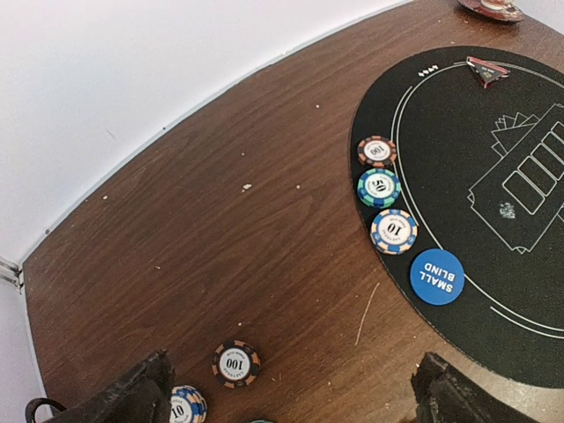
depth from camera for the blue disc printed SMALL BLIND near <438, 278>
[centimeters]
22.2 cm
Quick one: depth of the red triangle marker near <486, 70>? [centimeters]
32.5 cm
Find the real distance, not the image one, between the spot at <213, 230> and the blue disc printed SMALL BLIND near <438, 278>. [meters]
0.217 m
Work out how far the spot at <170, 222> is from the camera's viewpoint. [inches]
12.3 in
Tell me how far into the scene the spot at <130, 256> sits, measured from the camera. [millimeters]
301 mm
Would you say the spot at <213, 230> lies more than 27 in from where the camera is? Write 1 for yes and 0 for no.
0
